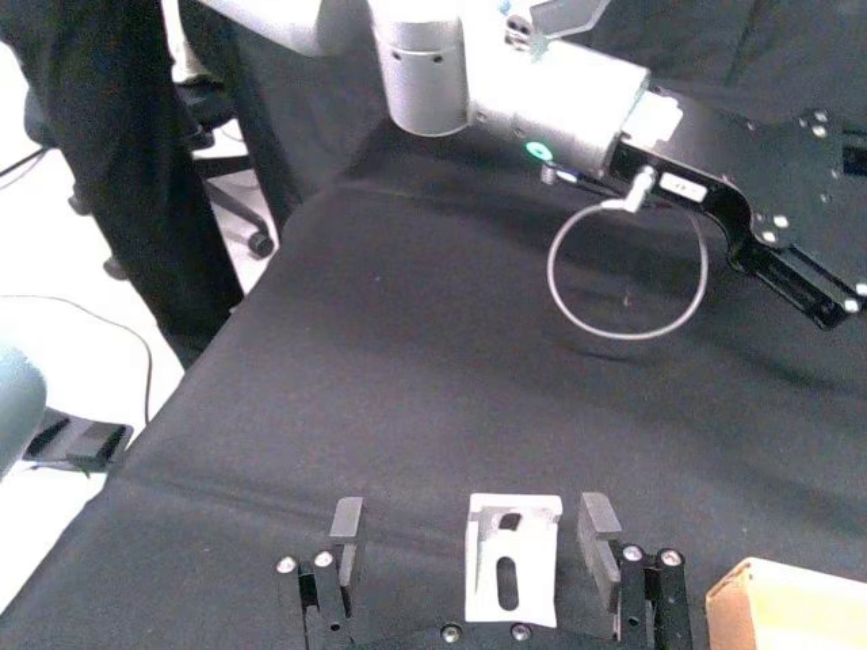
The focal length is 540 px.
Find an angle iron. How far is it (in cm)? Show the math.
Location: (512, 547)
Opposite edges: (465, 556), (555, 561)
Span in pixels = sqrt((555 - 465)^2 + (561 - 556)^2) = 90 px
True span: about 3.7 cm
Distance = focal length * true span / span in pixels = 540 * 3.7 / 90 = 22.2 cm
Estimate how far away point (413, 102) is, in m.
0.296
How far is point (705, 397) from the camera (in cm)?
29.5
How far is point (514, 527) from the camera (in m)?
0.228
